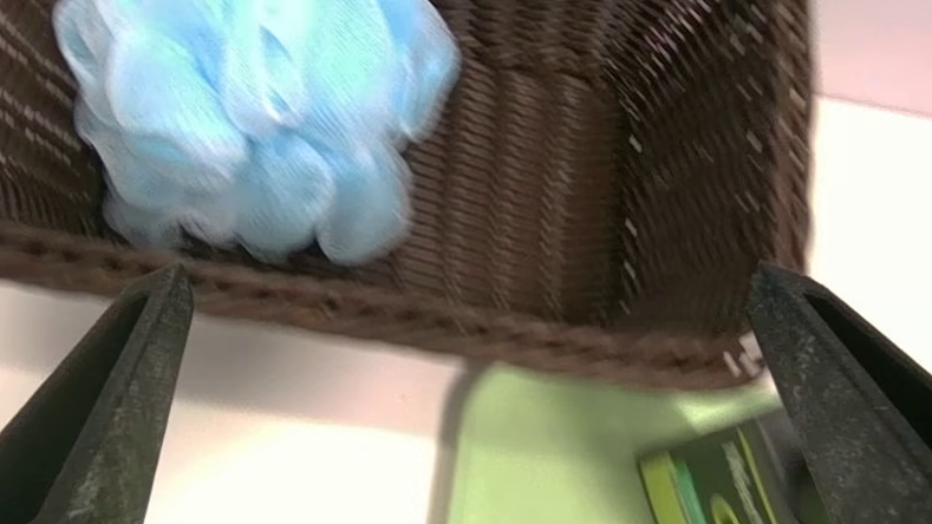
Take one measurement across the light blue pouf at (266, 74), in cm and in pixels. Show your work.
Real span ≈ 13.7 cm
Edge pixels: (73, 74), (457, 74)
Span in the image = 457 - 73 = 384 px
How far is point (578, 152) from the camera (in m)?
0.36
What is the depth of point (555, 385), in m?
0.33
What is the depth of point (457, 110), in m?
0.36
